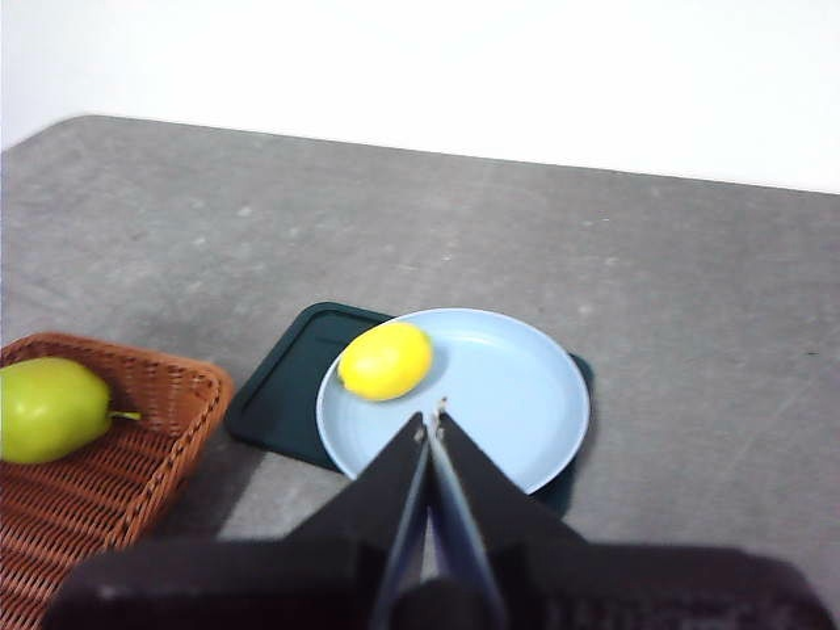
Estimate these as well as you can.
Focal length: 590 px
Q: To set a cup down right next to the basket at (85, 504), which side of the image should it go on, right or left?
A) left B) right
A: A) left
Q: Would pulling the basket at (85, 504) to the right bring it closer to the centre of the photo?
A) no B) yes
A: B) yes
